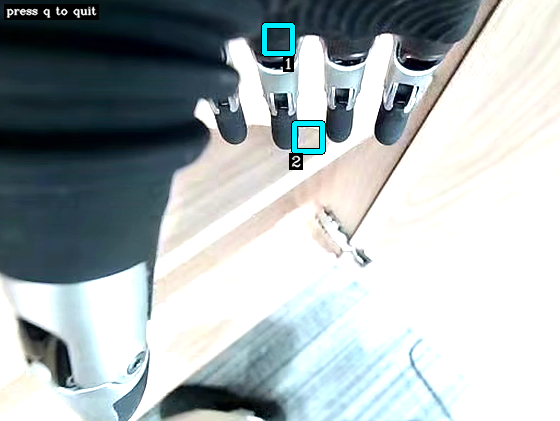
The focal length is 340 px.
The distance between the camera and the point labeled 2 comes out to 191 mm.
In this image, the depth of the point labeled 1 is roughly 73 mm.
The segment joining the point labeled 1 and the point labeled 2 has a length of 119 mm.
